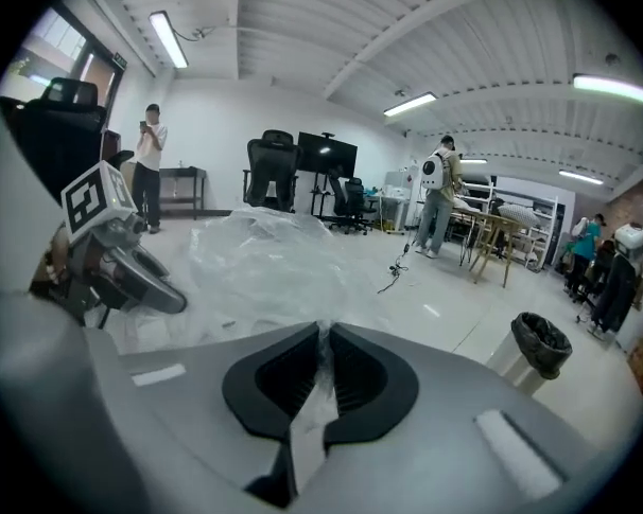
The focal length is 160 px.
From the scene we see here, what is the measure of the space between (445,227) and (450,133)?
348.9 centimetres

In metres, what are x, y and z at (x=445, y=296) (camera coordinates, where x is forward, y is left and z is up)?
(0.992, -0.915, -0.305)

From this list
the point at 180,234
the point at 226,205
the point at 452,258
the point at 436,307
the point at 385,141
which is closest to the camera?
the point at 436,307

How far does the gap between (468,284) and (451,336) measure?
950mm

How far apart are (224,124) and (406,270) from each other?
12.214ft

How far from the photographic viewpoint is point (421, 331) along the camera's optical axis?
0.678m

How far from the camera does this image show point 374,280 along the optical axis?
1.149 m

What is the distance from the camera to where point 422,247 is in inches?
81.12

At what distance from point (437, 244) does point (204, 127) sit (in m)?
4.327

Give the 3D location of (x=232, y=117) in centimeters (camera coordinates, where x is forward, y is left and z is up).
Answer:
(213.1, 168.1, 256.0)

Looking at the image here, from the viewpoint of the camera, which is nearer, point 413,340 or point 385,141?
point 413,340

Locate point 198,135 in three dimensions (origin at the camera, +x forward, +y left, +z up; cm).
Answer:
(202.9, 226.3, 217.0)

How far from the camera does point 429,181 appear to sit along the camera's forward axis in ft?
5.418

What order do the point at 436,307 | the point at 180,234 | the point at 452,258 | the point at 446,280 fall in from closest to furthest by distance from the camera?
the point at 436,307, the point at 446,280, the point at 180,234, the point at 452,258

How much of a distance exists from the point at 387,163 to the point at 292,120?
2660 millimetres

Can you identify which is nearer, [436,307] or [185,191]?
[436,307]

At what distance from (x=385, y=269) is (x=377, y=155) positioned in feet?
11.642

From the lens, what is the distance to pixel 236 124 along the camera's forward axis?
2.214 m

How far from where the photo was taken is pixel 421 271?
4.594ft

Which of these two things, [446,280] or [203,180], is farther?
[203,180]

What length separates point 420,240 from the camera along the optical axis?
2.080 metres

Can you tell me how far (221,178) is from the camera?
2.502 meters

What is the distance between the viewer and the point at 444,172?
1.518 metres
